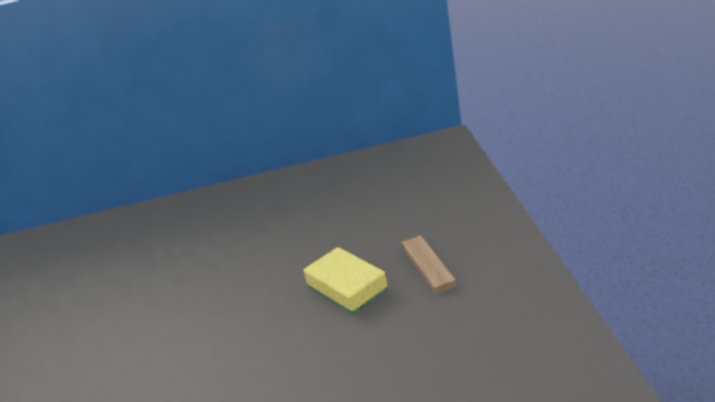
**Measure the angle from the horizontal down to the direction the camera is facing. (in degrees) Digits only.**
31

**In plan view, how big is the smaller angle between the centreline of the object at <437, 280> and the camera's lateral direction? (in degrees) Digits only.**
72

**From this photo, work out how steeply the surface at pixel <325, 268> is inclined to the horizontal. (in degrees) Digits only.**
0

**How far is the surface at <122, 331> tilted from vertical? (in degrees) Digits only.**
90

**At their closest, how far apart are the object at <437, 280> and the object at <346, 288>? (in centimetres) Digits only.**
5.7

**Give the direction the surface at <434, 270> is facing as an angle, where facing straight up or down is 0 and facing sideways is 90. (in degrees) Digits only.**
0

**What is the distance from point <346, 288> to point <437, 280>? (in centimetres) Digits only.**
13.2

